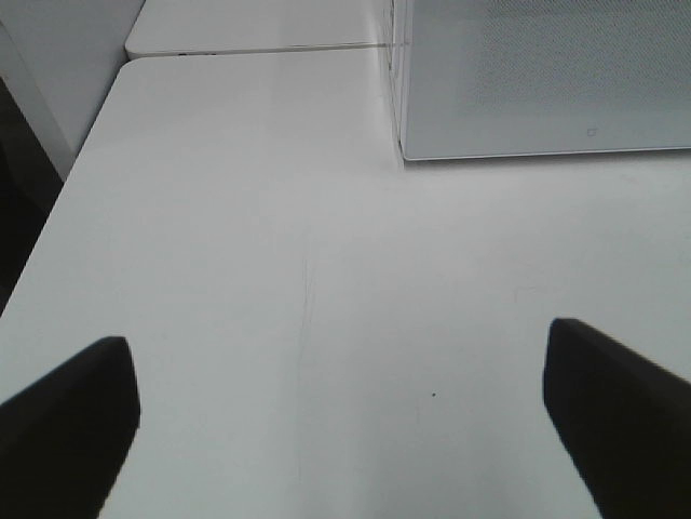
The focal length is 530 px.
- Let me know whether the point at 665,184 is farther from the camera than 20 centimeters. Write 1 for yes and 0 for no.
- 1
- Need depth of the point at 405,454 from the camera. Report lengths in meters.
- 0.356 meters
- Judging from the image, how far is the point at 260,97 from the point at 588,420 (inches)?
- 23.4 inches
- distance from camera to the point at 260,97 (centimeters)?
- 64.3 centimeters
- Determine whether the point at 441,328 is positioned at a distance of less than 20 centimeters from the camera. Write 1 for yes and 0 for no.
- 0
